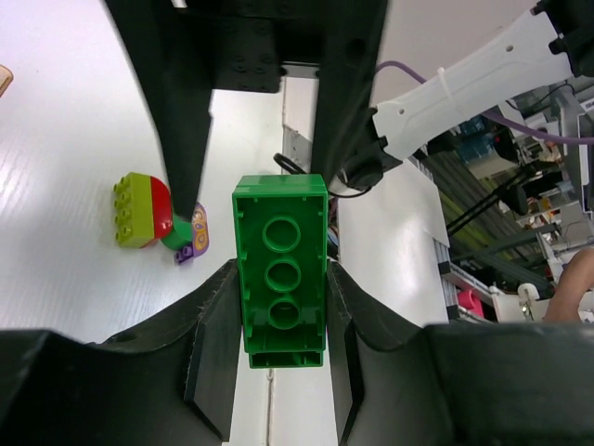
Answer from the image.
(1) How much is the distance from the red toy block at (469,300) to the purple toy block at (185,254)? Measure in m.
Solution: Estimated: 0.787 m.
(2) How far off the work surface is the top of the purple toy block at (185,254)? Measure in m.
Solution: It reaches 0.027 m.
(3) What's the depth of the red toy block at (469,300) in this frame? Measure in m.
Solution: About 0.908 m.
